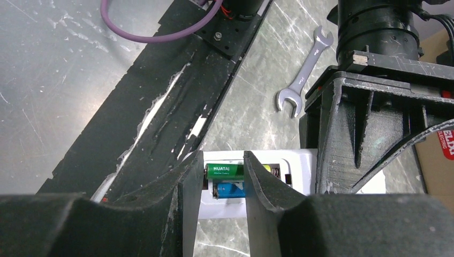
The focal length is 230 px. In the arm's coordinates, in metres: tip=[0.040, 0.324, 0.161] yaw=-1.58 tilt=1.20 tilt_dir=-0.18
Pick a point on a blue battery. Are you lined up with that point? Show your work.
Blue battery: at (227, 190)
Going straight down, the gripper lands at: (221, 157)
Gap right in the picture ≈ 0.004 m
Gap up in the picture ≈ -0.021 m
Picture right, in the arm's axes = (cos(yaw), sin(yaw)) = (cos(-1.58), sin(-1.58)) = (-0.009, -1.000)
Picture up, in the arm's axes = (-sin(yaw), cos(yaw)) = (1.000, -0.009)
Move = gap right × picture right + gap up × picture up = 0.004 × (-0.009, -1.000) + (-0.021) × (1.000, -0.009) = (-0.021, -0.004) m
New position = tip + move = (0.040, 0.324) + (-0.021, -0.004) = (0.019, 0.320) m
Length of the move = √((-0.021)² + (-0.004)²) = 0.021 m
Lined up (within 0.02 m)? 0.021 ≥ 0.02, so no
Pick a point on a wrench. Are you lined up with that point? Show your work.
Wrench: at (289, 93)
Going straight down, the gripper lands at: (221, 157)
Gap right in the picture ≈ 0.171 m
Gap up in the picture ≈ 0.137 m
Picture right, in the arm's axes = (cos(yaw), sin(yaw)) = (cos(-1.58), sin(-1.58)) = (-0.009, -1.000)
Picture up, in the arm's axes = (-sin(yaw), cos(yaw)) = (1.000, -0.009)
Move = gap right × picture right + gap up × picture up = 0.171 × (-0.009, -1.000) + 0.137 × (1.000, -0.009) = (0.135, -0.172) m
New position = tip + move = (0.040, 0.324) + (0.135, -0.172) = (0.175, 0.152) m
Length of the move = √(0.135² + (-0.172)²) = 0.219 m
Lined up (within 0.02 m)? 0.219 ≥ 0.02, so no
